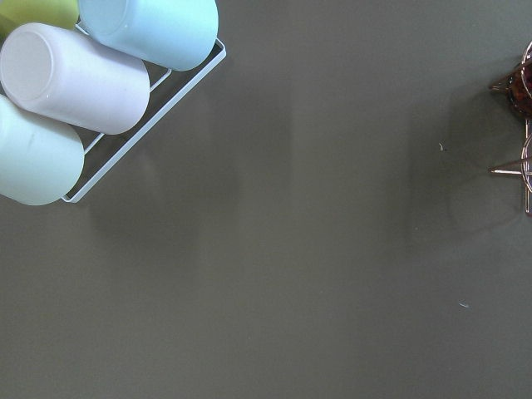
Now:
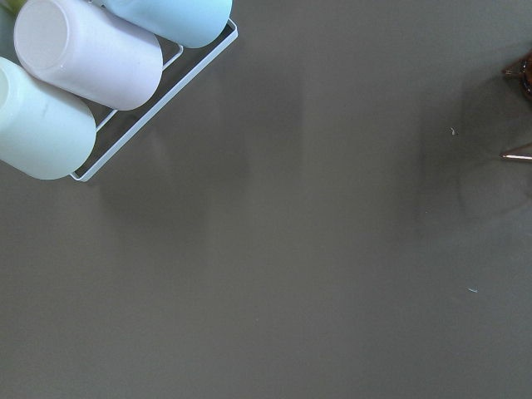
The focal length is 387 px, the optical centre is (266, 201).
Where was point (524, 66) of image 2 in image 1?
[510, 82]
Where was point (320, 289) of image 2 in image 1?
[312, 307]
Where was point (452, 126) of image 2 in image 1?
[440, 142]
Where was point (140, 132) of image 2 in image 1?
[129, 152]
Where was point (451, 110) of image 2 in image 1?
[439, 126]
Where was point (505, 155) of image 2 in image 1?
[493, 170]
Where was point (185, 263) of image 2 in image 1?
[177, 282]
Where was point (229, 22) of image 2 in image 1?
[217, 41]
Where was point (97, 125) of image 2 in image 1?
[85, 149]
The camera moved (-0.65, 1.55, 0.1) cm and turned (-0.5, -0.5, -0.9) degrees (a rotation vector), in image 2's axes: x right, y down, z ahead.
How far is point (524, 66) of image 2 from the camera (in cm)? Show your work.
Same point in image 1: (510, 82)
Lens distortion: small
Without the rotation = (510, 82) rotated by (0.5, 0.5, 0.9) degrees = (517, 82)
Shift in y = 82 − 66 = 16 px
Pixels from centre = 82 − 201 = -119 px
Depth = (focal length × move down − pixels from centre × move ahead) / shift = (387 × 1.55 − (-119) × 0.1) / 16 = (599.85 − (-11.9)) / 16 = 611.75 / 16 = 38.2 cm
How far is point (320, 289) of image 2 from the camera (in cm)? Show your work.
Same point in image 1: (312, 307)
Lens distortion: small
Without the rotation = (312, 307) rotated by (0.5, 0.5, 0.9) degrees = (314, 304)
Shift in y = 304 − 289 = 15 px
Pixels from centre = 304 − 201 = 103 px
Depth = (focal length × move down − pixels from centre × move ahead) / shift = (387 × 1.55 − 103 × 0.1) / 15 = (599.85 − 10.3) / 15 = 589.55 / 15 = 39.3 cm
